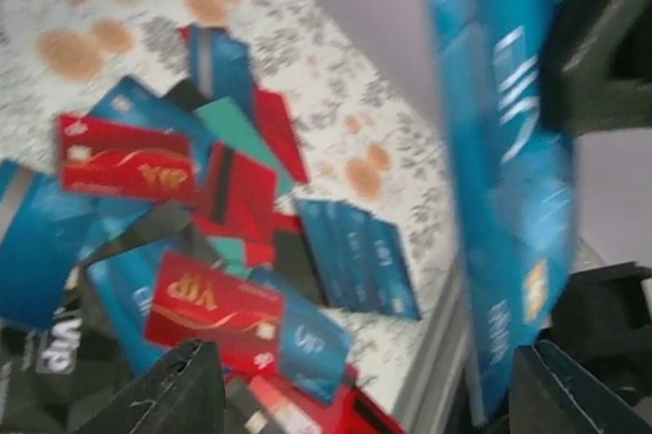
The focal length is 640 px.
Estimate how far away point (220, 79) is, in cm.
48.7
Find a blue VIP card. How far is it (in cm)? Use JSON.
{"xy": [25, 233], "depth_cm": 32.0}
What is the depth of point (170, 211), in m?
0.382
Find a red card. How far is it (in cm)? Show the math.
Position in the image: (129, 162)
Edges: (60, 151), (193, 169)
Apparent size = √((193 - 60)² + (169 - 151)²) = 134 px
Actual size ≈ 8.2 cm
Distance from the camera = focal length × actual size / apparent size = 640 × 8.2 / 134 = 39.2 cm
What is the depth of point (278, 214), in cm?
45.0
